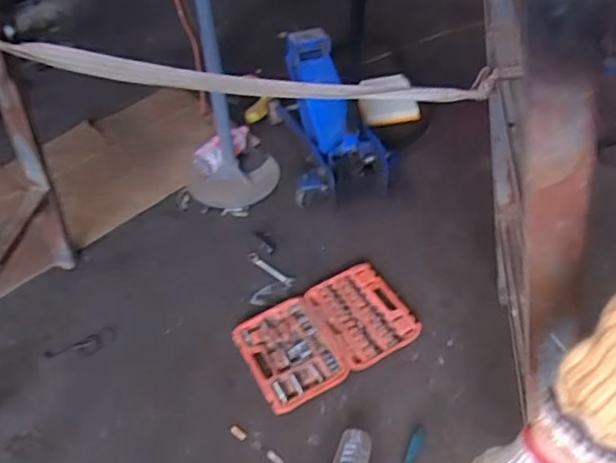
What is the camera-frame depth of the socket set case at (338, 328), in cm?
132.4
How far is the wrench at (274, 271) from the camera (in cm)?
146.2
